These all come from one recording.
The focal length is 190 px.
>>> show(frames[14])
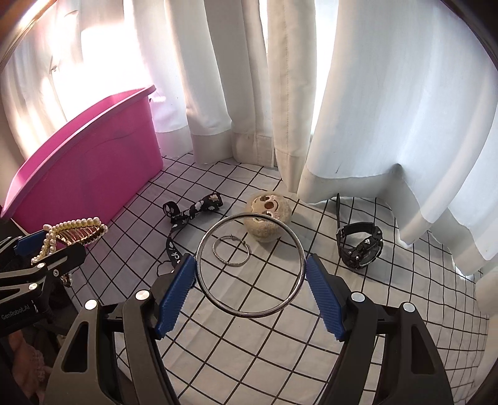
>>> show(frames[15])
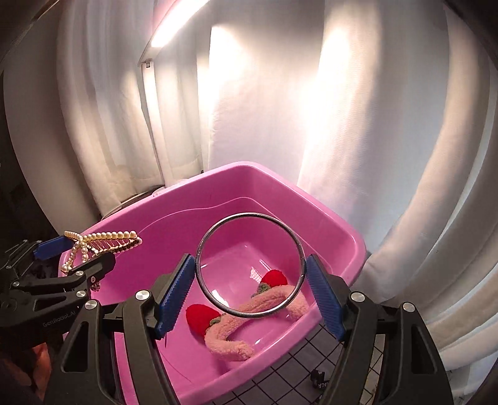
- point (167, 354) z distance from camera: 24 centimetres
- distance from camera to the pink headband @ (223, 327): 25 centimetres
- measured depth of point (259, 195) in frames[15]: 32 centimetres
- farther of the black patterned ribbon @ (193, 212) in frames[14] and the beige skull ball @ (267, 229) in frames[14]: the black patterned ribbon
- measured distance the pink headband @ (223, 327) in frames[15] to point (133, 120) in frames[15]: 49 centimetres
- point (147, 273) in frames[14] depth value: 24 centimetres
